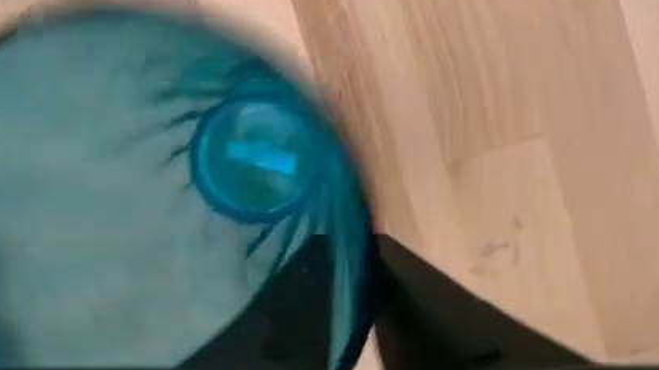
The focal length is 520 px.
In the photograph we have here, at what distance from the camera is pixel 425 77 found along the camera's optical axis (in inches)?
9.35

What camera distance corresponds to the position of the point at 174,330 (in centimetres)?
17.8

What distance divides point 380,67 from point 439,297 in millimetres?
176

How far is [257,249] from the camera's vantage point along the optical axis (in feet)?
0.570

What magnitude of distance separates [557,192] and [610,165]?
0.026 meters

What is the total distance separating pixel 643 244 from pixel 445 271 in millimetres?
90

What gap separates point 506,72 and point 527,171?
0.046 metres

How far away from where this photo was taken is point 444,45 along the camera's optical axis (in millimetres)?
235

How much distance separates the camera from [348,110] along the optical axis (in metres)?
0.240

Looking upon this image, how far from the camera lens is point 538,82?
0.775 ft

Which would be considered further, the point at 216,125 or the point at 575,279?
the point at 575,279

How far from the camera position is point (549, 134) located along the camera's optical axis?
0.239 metres

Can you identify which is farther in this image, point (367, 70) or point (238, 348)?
point (367, 70)

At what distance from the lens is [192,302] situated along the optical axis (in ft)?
0.581

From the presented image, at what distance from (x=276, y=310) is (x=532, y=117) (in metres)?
0.200

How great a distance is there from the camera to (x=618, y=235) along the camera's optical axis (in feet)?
0.799

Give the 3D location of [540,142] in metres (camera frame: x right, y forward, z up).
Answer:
(0.095, 0.240, 0.019)

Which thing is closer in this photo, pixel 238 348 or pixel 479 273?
pixel 238 348

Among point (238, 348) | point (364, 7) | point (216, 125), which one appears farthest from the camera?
point (364, 7)

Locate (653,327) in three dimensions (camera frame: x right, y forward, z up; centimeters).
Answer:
(15.0, 24.9, -6.6)

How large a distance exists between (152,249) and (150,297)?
0.017 meters

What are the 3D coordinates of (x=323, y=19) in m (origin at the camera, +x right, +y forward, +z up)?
(-0.003, 0.236, 0.076)

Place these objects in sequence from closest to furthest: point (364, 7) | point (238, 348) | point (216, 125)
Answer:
point (238, 348), point (216, 125), point (364, 7)
